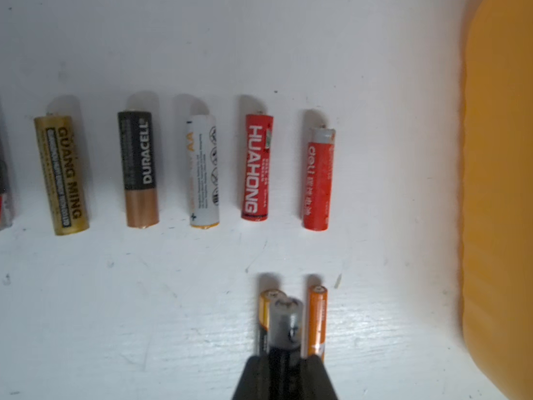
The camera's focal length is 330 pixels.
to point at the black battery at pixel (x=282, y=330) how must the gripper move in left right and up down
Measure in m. Left: 0.001 metres, up: 0.017 metres.
